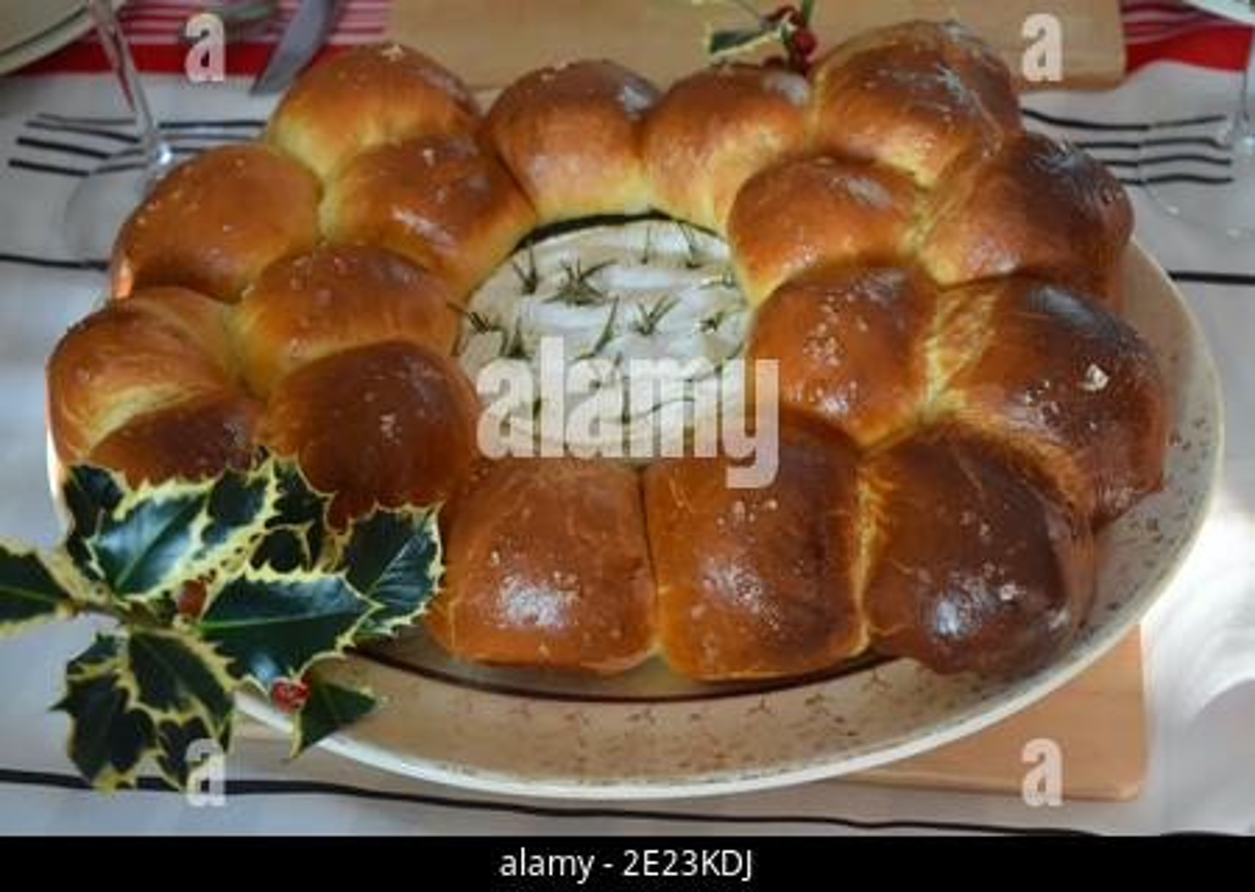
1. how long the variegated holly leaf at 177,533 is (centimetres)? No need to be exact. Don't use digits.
Six centimetres
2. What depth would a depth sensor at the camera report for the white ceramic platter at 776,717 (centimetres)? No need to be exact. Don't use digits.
Seventy-six centimetres
